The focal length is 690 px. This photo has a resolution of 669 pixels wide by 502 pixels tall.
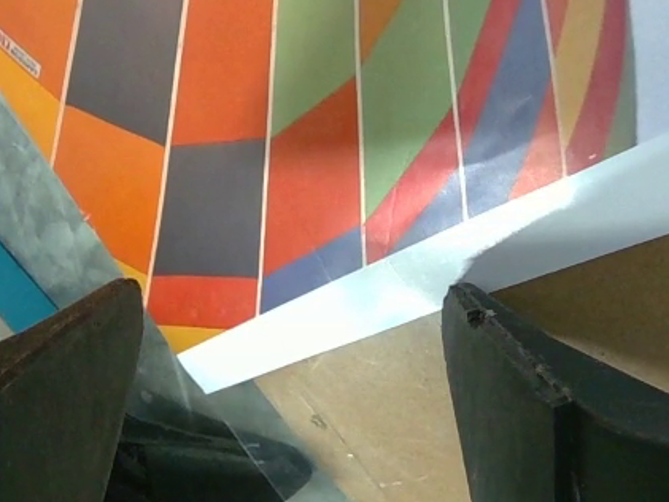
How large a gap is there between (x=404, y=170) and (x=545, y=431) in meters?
0.06

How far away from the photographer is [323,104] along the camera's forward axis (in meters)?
0.13

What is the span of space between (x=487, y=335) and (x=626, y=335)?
0.093 ft

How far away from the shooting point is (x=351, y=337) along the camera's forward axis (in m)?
0.17

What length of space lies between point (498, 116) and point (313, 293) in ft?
0.22

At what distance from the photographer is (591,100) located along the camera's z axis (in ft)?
0.34

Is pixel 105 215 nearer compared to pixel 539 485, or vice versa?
pixel 539 485

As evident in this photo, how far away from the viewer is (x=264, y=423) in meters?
0.21

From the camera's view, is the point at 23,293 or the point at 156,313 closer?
the point at 156,313

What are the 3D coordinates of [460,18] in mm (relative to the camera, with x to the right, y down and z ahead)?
(20, -37, 108)

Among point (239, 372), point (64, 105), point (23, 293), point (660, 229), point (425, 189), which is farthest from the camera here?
point (23, 293)

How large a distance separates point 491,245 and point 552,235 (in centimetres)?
1.2

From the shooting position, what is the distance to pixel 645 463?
60 millimetres

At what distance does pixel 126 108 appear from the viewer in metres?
0.17

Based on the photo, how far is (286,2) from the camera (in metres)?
0.12

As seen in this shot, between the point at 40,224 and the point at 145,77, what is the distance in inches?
3.81

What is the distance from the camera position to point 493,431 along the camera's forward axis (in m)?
0.11

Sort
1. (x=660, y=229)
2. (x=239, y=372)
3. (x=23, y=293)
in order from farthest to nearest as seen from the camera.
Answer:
(x=23, y=293) > (x=239, y=372) > (x=660, y=229)

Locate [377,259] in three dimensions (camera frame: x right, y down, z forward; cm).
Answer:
(0.9, 0.2, 14.7)

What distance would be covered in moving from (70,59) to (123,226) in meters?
0.05

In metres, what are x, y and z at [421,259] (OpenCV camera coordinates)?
(0.018, 0.002, 0.140)

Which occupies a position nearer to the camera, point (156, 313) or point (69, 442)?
point (69, 442)

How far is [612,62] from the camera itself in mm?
99
